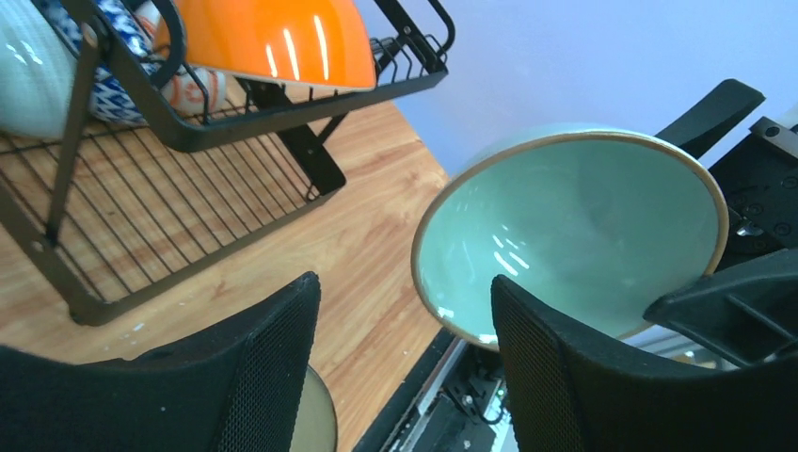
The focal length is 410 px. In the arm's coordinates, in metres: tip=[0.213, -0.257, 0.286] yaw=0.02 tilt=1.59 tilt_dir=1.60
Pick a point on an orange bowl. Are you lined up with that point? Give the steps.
Orange bowl: at (280, 41)
Spot straight below the gripper: (183, 435)
Offset right in the picture ≈ -0.073 m (as if seen from straight overhead; perspective puts the point's pixel right of the landing spot)
Offset up in the picture ≈ 0.097 m
Picture right, in the arm's axes = (cos(yaw), sin(yaw)) = (cos(0.02), sin(0.02)) = (1.000, 0.020)
Picture up, in the arm's axes = (-sin(yaw), cos(yaw)) = (-0.020, 1.000)
Move = offset right · picture right + offset up · picture up = -0.073 · (1.000, 0.020) + 0.097 · (-0.020, 1.000) = (-0.075, 0.096) m
Target = tip + move = (0.213, -0.257) + (-0.075, 0.096) = (0.138, -0.161) m
Distance to move = √((-0.075)² + 0.096²) = 0.122 m
Lined up (within 0.02 m)? 0.122 ≥ 0.02, so no
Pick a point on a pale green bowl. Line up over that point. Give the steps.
Pale green bowl: at (580, 211)
Spot straight below the gripper: (183, 435)
Offset right in the picture ≈ 0.058 m
Offset up in the picture ≈ 0.036 m
Picture right, in the arm's axes = (cos(yaw), sin(yaw)) = (cos(0.02), sin(0.02)) = (1.000, 0.020)
Picture up, in the arm's axes = (-sin(yaw), cos(yaw)) = (-0.020, 1.000)
Move = offset right · picture right + offset up · picture up = 0.058 · (1.000, 0.020) + 0.036 · (-0.020, 1.000) = (0.057, 0.037) m
Target = tip + move = (0.213, -0.257) + (0.057, 0.037) = (0.270, -0.220) m
Distance to move = √(0.057² + 0.037²) = 0.068 m
Lined up before the move (within 0.02 m)? 0.068 ≥ 0.02, so no
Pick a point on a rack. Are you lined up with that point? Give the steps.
Rack: at (134, 202)
Spot straight below the gripper: (183, 435)
Offset right in the picture ≈ -0.113 m
Offset up in the picture ≈ 0.177 m
Picture right, in the arm's axes = (cos(yaw), sin(yaw)) = (cos(0.02), sin(0.02)) = (1.000, 0.020)
Picture up, in the arm's axes = (-sin(yaw), cos(yaw)) = (-0.020, 1.000)
Move = offset right · picture right + offset up · picture up = -0.113 · (1.000, 0.020) + 0.177 · (-0.020, 1.000) = (-0.117, 0.175) m
Target = tip + move = (0.213, -0.257) + (-0.117, 0.175) = (0.096, -0.082) m
Distance to move = √((-0.117)² + 0.175²) = 0.211 m
Lined up (within 0.02 m)? 0.211 ≥ 0.02, so no
